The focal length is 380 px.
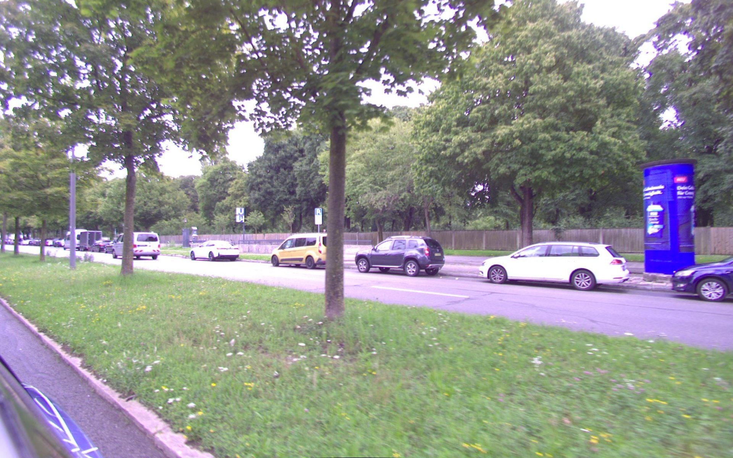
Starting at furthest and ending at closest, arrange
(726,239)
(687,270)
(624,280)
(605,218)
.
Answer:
(605,218) > (726,239) > (624,280) > (687,270)

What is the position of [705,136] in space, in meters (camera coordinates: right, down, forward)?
(25.25, -6.52, 27.90)

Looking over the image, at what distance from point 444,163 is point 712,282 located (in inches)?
459

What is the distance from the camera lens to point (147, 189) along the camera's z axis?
55.0 m

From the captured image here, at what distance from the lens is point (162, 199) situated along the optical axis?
55007 mm

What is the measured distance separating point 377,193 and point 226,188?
44684mm

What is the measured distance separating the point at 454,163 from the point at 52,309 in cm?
1971

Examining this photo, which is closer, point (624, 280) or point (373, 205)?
point (624, 280)

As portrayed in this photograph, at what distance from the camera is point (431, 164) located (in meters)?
19.5

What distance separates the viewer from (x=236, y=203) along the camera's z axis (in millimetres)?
65326

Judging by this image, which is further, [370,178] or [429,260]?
[370,178]

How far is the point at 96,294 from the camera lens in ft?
26.5

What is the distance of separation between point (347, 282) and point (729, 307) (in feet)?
32.1

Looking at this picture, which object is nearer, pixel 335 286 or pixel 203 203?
pixel 335 286

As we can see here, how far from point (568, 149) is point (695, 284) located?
810 centimetres

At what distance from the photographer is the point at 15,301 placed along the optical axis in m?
7.64

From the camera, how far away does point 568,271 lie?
11.8 m

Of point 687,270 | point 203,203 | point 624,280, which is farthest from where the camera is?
point 203,203

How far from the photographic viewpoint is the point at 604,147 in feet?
51.9

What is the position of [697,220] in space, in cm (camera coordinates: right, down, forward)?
(1114, -24, 1261)

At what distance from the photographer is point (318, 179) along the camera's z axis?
4691 cm

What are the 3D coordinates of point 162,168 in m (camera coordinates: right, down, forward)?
(-6.88, -1.98, 13.19)

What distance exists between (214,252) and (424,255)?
17.0 m
